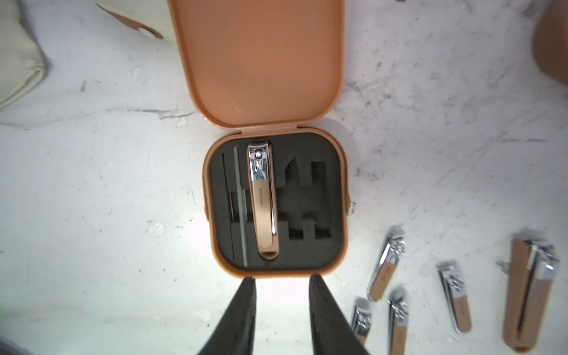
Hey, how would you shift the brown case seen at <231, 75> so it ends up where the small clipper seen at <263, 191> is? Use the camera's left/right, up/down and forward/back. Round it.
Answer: right: 1 inch / down: 3 inches / forward: 0 inches
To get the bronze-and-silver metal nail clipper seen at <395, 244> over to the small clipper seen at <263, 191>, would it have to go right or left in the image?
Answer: left
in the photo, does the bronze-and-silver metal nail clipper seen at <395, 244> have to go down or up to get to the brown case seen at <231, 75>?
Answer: up
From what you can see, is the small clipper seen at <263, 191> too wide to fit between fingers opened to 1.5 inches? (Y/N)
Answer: N
